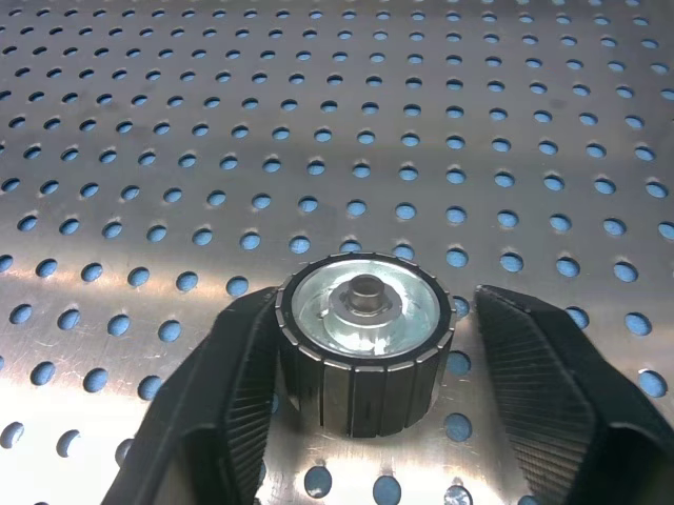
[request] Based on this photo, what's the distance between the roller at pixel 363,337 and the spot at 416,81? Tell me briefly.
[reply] Going straight from the roller at pixel 363,337 to the spot at 416,81 covers 13 centimetres.
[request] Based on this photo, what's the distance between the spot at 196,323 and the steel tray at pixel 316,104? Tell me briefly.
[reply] Going straight from the spot at 196,323 to the steel tray at pixel 316,104 covers 10 centimetres.
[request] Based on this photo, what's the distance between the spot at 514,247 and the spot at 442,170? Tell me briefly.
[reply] Going straight from the spot at 514,247 to the spot at 442,170 covers 4 centimetres.
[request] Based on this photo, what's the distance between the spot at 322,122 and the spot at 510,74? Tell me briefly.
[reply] Going straight from the spot at 322,122 to the spot at 510,74 covers 8 centimetres.
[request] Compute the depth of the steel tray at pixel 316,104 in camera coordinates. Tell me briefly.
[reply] In this image, the depth of the steel tray at pixel 316,104 is roughly 16 centimetres.
